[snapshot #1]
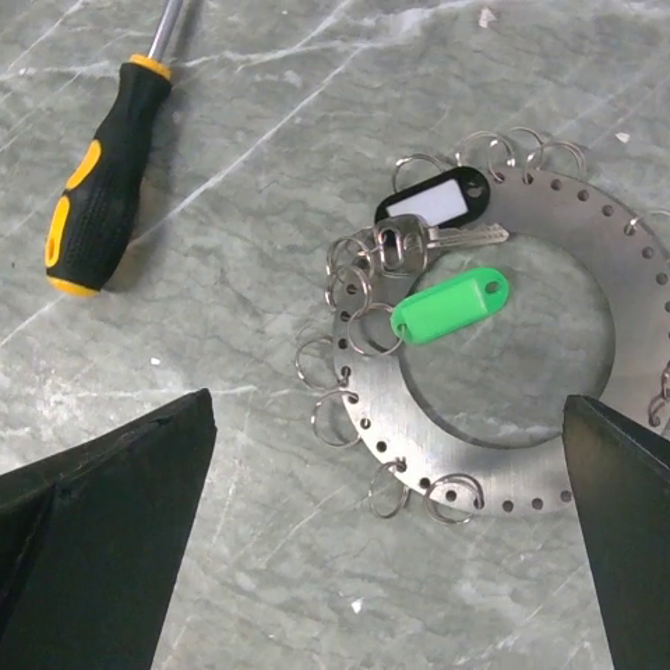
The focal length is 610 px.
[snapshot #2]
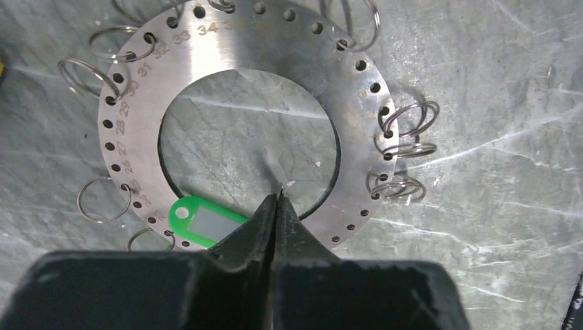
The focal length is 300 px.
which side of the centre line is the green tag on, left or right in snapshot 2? left
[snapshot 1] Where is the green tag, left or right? right
